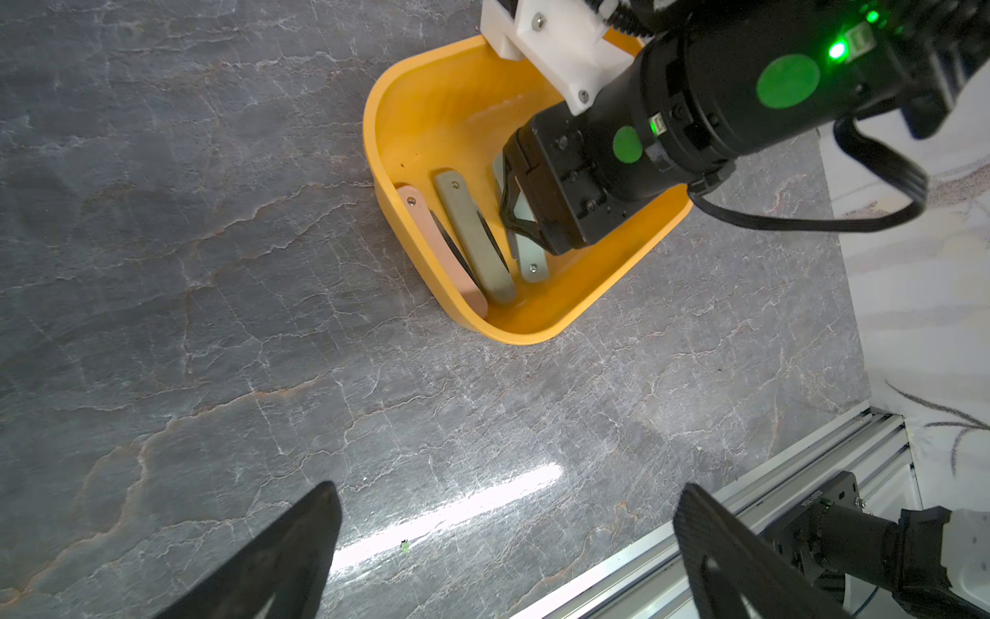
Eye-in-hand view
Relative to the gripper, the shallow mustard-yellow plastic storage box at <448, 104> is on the left.
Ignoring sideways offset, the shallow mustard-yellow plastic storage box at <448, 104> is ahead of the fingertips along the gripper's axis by 20.9 centimetres.
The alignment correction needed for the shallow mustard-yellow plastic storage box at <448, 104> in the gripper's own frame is 3.6 centimetres to the left and 9.6 centimetres up.
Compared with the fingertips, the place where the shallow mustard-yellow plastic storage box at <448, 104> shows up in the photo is higher.
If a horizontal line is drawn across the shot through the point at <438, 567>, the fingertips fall above it.
